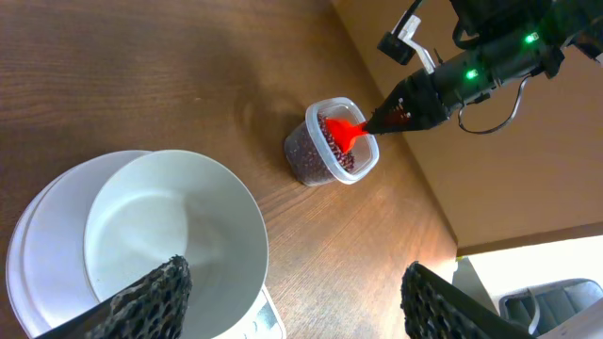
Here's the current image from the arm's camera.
What's the horizontal offset of the orange-red scoop from the tool tip in this view? Reply in plain English. 63 mm to the right, approximately.
Give the lateral move that would center the gripper on the bowl at pixel (174, 206). Reply in plain English. Around 97 mm to the left.
Forward distance along the gripper's pointing direction, fingertips to the orange-red scoop? Reply in plain English. Approx. 362 mm.
how much further does the gripper need to advance to be level with the bowl at pixel (174, 206)
Reply in plain English. Estimated 126 mm.
